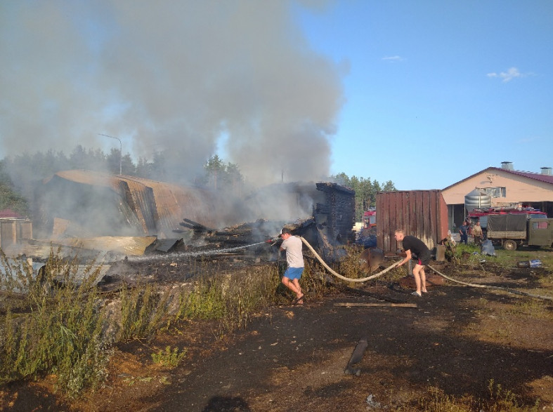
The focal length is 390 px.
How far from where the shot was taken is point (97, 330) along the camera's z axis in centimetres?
399

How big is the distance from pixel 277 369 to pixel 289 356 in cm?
42

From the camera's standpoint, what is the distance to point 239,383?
13.1 feet

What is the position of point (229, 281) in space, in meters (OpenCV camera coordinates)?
(-0.85, 1.36, 6.99)

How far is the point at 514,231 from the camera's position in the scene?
1777cm

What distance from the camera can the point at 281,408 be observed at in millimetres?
3420

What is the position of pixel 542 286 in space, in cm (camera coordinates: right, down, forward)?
(591, 179, 862)

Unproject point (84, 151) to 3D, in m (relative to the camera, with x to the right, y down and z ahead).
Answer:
(-7.96, -2.27, 16.14)

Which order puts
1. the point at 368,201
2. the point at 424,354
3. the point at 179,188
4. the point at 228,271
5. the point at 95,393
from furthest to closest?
the point at 368,201
the point at 179,188
the point at 228,271
the point at 424,354
the point at 95,393

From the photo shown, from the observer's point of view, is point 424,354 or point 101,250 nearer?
point 424,354

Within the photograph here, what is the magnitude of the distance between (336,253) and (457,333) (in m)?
5.45

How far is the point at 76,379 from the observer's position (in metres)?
3.58

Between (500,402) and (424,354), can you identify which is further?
(424,354)

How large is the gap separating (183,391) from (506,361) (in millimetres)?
3390

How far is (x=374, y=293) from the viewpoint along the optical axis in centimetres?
800

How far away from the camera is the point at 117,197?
13.6 m

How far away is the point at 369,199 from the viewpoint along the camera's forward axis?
165 feet

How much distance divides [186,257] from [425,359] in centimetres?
753

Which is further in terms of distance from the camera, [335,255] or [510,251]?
[510,251]

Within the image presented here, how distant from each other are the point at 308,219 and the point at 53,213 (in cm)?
916

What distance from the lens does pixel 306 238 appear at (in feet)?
44.5

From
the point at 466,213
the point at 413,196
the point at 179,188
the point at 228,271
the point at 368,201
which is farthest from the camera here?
the point at 368,201

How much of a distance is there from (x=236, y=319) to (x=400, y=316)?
261cm
